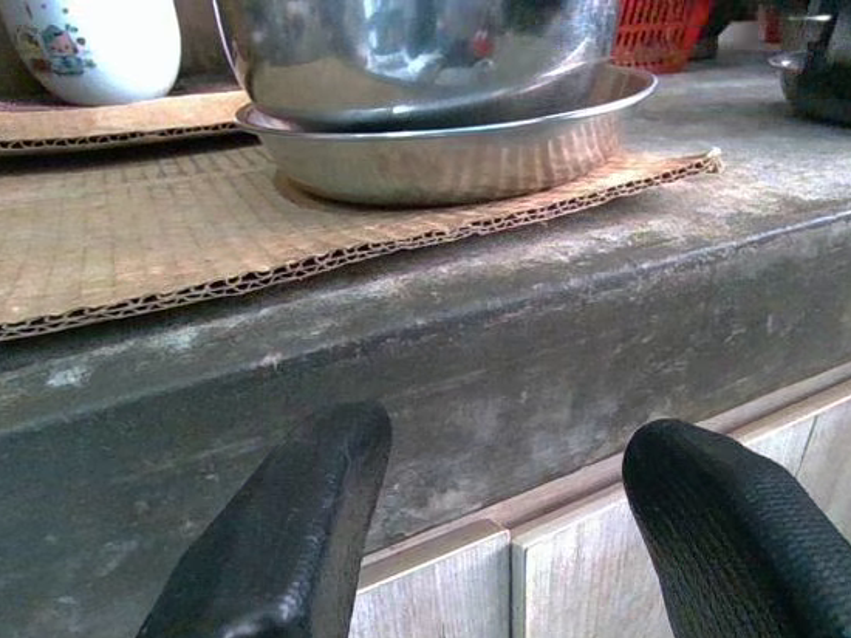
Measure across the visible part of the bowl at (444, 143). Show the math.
Real span ≈ 12.5 cm
Edge pixels: (276, 162), (624, 124)
Apparent span = sqrt((624 - 276)^2 + (162 - 124)^2) = 350 px
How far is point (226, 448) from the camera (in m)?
0.154
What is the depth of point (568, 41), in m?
0.208
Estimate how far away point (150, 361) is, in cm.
14.8
